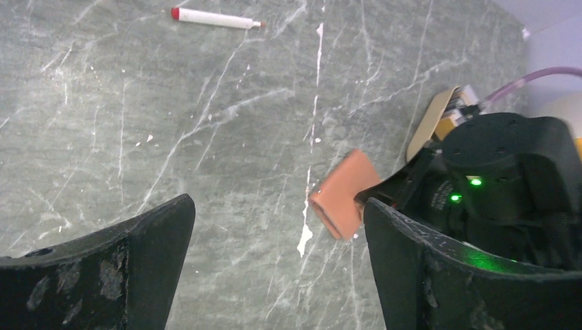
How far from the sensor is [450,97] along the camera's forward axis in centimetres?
48.6

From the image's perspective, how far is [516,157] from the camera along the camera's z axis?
17.9 cm

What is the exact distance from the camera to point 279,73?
1.266 ft

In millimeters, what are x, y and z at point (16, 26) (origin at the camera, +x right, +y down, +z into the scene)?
(-244, -125, 261)

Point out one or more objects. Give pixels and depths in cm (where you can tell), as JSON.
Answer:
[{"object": "card holder", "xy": [341, 196], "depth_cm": 39.3}, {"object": "credit cards", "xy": [447, 126]}]

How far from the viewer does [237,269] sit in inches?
12.88

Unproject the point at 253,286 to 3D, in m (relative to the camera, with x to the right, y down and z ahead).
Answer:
(-0.041, 0.135, 0.334)

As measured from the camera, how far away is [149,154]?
0.30 metres

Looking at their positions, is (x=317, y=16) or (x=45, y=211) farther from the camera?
(x=317, y=16)

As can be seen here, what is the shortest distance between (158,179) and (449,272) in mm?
288

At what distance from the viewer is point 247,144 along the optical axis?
352 millimetres

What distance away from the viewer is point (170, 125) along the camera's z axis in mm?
313

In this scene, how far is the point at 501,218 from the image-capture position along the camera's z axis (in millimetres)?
207

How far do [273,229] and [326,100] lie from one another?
0.19m

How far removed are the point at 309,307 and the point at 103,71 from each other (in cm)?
34.6

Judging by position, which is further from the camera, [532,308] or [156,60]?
[156,60]

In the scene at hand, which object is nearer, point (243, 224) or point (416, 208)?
point (416, 208)

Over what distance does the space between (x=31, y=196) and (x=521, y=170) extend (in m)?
0.37
